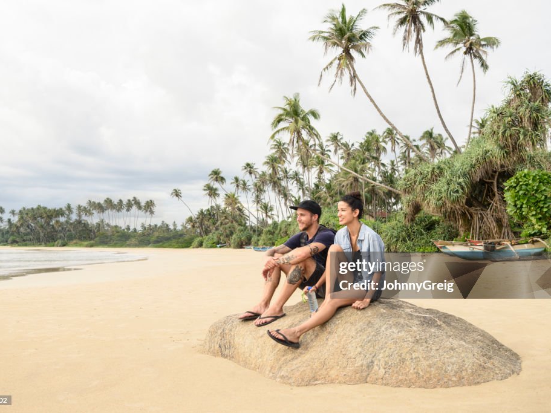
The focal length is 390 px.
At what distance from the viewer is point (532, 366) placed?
140 inches

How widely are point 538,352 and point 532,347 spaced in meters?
0.19

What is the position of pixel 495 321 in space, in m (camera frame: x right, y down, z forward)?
(3.09, 1.62, 5.53)

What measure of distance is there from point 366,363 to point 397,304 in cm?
86

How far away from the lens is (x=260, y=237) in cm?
4679

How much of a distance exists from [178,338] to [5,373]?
1908 millimetres

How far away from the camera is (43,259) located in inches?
1265

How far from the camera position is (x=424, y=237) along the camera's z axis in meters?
20.2

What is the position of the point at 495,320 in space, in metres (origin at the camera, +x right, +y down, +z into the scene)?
(3.14, 1.63, 5.62)

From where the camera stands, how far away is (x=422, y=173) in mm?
18685

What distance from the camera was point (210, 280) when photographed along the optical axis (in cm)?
1223

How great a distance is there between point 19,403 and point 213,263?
63.1ft

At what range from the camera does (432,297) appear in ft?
27.3

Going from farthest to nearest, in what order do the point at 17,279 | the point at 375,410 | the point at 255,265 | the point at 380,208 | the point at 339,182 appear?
the point at 380,208 > the point at 339,182 > the point at 255,265 > the point at 17,279 > the point at 375,410

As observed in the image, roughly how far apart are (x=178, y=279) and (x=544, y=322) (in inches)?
403

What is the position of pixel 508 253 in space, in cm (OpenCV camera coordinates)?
(793, 161, 1343)

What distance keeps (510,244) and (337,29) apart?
15157 millimetres

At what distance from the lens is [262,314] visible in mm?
4197

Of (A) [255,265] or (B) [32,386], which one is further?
(A) [255,265]

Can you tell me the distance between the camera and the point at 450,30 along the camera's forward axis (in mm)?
24386

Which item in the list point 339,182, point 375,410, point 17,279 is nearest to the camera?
point 375,410

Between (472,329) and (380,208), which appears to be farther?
(380,208)

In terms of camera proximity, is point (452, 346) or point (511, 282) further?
point (511, 282)
